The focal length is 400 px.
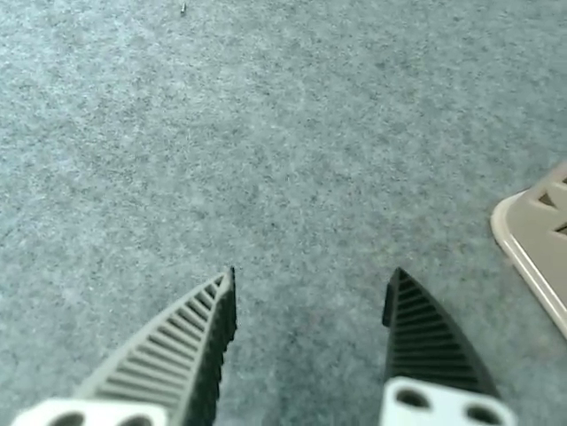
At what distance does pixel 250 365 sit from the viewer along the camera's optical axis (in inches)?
5.67

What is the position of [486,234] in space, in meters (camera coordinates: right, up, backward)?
(0.089, -0.009, -0.170)

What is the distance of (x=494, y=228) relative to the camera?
0.553 ft

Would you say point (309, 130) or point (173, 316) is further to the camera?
point (309, 130)

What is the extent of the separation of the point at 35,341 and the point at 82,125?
8.9 centimetres

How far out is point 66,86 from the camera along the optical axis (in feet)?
0.598

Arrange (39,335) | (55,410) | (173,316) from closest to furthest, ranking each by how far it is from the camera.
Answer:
1. (55,410)
2. (173,316)
3. (39,335)

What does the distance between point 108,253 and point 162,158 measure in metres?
0.045

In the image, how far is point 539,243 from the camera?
15.4 cm

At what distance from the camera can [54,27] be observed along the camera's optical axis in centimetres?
19.6

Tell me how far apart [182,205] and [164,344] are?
0.080 metres

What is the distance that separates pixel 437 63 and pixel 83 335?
0.667 ft

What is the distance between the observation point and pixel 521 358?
15.3cm

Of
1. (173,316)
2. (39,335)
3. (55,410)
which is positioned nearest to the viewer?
(55,410)

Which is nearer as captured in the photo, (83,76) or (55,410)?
(55,410)

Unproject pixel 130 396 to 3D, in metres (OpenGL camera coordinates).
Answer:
(-0.028, -0.036, -0.078)

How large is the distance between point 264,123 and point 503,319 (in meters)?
0.128

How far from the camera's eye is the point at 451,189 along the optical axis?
17.7cm

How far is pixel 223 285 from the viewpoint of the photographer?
0.114 meters

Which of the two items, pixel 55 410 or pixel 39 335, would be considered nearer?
pixel 55 410

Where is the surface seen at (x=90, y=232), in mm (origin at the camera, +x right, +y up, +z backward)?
(-72, -8, -156)

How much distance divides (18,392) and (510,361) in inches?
6.95

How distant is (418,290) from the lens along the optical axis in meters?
0.114
